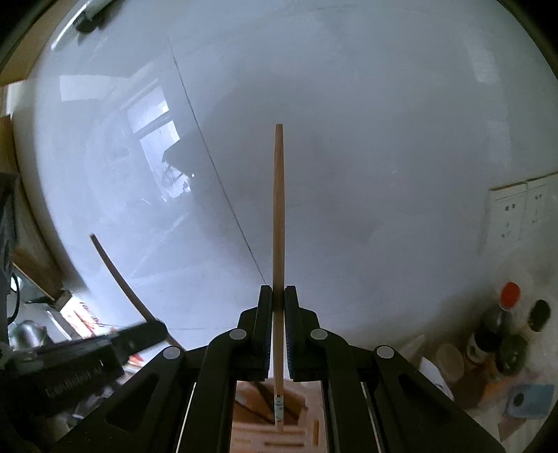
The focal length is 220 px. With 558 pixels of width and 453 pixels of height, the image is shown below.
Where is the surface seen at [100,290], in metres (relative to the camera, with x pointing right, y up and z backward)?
(-0.322, -0.094, -0.271)

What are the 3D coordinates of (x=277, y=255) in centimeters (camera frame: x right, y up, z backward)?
(-0.2, -1.0, -11.5)

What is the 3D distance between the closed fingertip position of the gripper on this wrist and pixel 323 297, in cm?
8.7

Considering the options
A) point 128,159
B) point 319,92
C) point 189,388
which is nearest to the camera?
point 189,388

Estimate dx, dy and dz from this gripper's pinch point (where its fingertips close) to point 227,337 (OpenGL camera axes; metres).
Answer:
(-0.021, -0.002, 0.055)

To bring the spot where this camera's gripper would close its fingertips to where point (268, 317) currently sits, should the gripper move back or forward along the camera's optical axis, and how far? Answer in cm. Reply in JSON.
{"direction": "back", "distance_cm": 3.7}

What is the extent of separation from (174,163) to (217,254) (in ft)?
0.31

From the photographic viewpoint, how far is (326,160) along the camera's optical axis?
5.77 inches

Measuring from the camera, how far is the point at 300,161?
14.9 cm

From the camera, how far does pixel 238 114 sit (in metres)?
0.14

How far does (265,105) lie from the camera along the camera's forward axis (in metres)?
0.13

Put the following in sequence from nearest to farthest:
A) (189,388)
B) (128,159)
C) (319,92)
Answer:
(189,388) < (319,92) < (128,159)

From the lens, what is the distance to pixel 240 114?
0.14 m

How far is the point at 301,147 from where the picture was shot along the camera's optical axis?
145 mm

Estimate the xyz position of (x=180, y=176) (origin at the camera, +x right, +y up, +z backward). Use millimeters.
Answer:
(-87, 54, -166)

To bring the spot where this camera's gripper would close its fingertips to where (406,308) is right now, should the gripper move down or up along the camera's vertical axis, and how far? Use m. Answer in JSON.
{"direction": "down", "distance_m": 0.041}

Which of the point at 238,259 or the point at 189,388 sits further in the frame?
the point at 238,259

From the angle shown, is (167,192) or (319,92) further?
(167,192)

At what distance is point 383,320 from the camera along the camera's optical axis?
21.0cm

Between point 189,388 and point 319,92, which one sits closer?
point 189,388

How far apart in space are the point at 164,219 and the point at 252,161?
0.347 feet

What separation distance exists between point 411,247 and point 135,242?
289mm

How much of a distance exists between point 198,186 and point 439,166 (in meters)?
0.20

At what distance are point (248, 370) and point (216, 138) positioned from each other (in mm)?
156

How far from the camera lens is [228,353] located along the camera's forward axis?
6.5cm

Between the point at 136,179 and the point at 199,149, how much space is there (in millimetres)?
80

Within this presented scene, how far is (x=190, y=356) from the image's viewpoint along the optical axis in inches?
2.65
